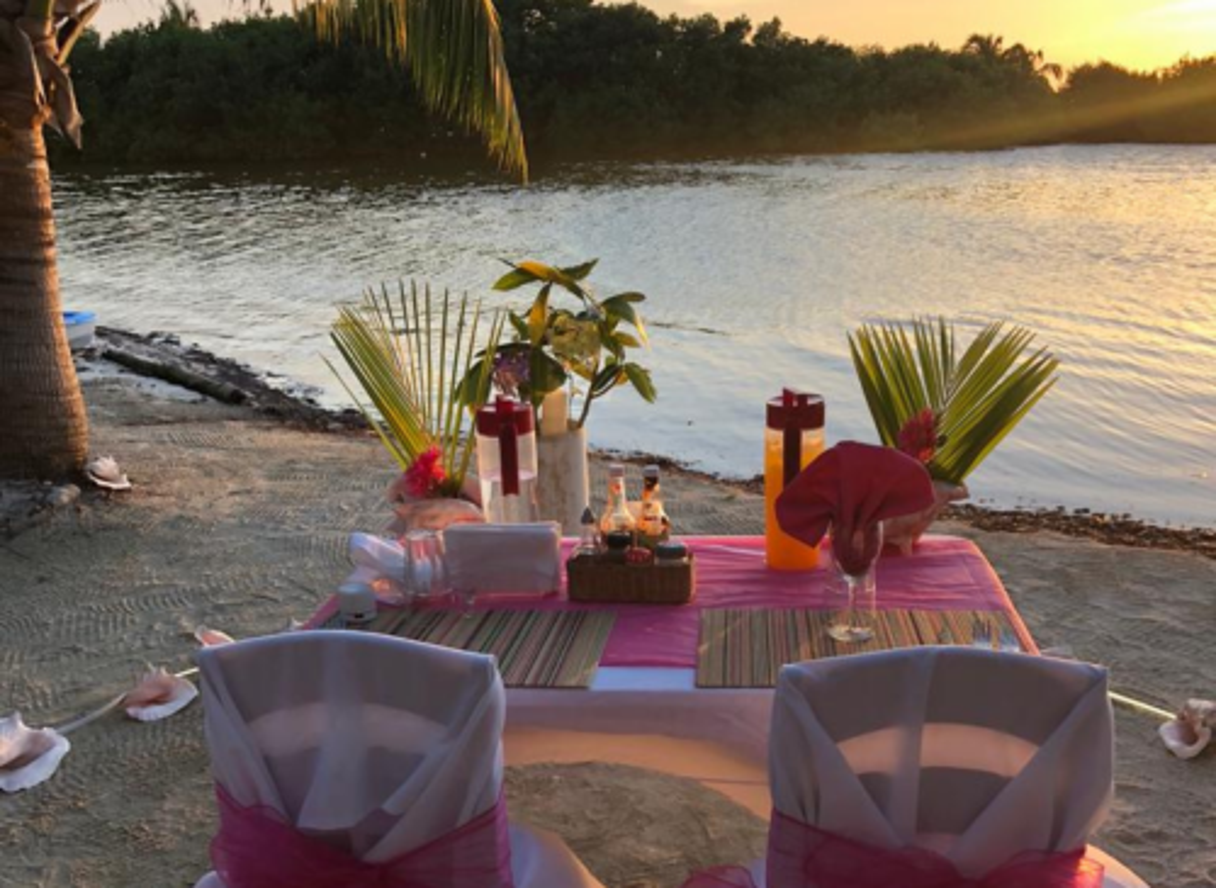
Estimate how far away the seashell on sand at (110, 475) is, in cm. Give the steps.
Edges: (84, 474), (126, 474)
Actual span ≈ 22.2 cm
Apparent span = 126 − 84 = 42 px
Focal length ≈ 1240 px
Depth = focal length × actual span / apparent span = 1240 × 22.2 / 42 = 655.4 cm
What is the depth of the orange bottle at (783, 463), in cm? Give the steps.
Edges: (794, 390), (794, 571)
Actual span ≈ 39.8 cm
Apparent span = 571 − 390 = 181 px
Depth = focal length × actual span / apparent span = 1240 × 39.8 / 181 = 272.7 cm
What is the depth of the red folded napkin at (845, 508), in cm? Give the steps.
Edges: (901, 452), (809, 546)
Actual span ≈ 24.7 cm
Apparent span = √((901 − 809)² + (546 − 452)²) = 132 px
Depth = focal length × actual span / apparent span = 1240 × 24.7 / 132 = 232.0 cm
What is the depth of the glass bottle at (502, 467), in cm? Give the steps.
Edges: (506, 396), (506, 522)
Actual span ≈ 30.1 cm
Apparent span = 522 − 396 = 126 px
Depth = focal length × actual span / apparent span = 1240 × 30.1 / 126 = 296.2 cm
